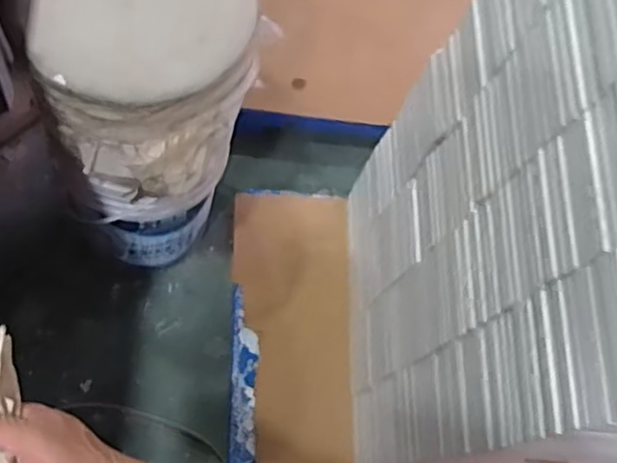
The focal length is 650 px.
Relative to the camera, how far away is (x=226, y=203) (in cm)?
135.8

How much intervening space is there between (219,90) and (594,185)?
0.44 metres

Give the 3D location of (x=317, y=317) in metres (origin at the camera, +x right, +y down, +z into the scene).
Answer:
(0.009, 0.152, 1.144)

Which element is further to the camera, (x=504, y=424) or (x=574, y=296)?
(x=504, y=424)

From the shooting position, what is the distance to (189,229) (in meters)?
1.20

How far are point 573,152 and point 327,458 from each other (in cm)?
64.2

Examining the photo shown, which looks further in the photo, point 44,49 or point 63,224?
point 63,224

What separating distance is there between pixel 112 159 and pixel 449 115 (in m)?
0.43

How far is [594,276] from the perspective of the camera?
57.9 cm

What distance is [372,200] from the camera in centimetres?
112.5

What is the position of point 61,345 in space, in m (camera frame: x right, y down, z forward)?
(-0.485, 0.224, 1.203)

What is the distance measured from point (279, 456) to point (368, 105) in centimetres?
73.2

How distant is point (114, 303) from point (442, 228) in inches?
26.75

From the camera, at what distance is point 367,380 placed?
1.07m

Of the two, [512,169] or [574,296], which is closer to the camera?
[574,296]

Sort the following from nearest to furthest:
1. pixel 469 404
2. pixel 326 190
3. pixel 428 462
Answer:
1. pixel 469 404
2. pixel 428 462
3. pixel 326 190

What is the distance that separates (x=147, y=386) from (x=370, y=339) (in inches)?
17.38

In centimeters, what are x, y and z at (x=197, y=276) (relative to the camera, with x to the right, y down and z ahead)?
(-23.1, 9.3, 132.1)

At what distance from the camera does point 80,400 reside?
115.5 centimetres

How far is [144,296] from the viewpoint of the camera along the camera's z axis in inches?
49.55

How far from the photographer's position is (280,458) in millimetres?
1060

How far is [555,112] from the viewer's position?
65.6 cm

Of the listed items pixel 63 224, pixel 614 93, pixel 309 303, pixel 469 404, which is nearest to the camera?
pixel 614 93
